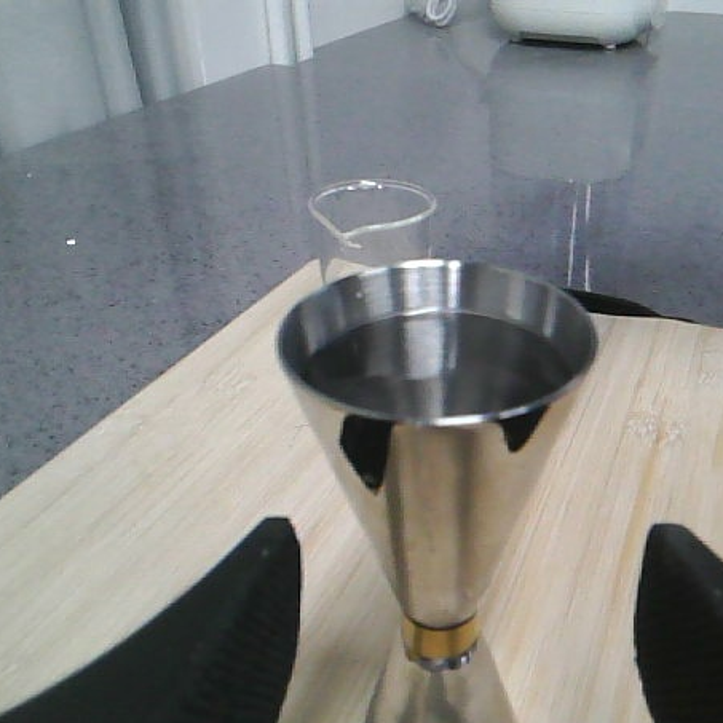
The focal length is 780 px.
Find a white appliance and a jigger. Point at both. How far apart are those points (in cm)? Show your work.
White appliance: pixel (621, 27), depth ≈ 93.3 cm
Jigger: pixel (436, 371), depth ≈ 13.6 cm
Gap across the image ≈ 42.4 cm
Depth gap = 93.3 − 13.6 = 79.7 cm
Distance = √(gap across the image² + depth gap²) = √(42.4² + 79.7²) = 90.3 cm
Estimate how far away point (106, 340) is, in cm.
36.7
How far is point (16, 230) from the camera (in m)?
0.473
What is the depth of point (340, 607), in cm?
21.6
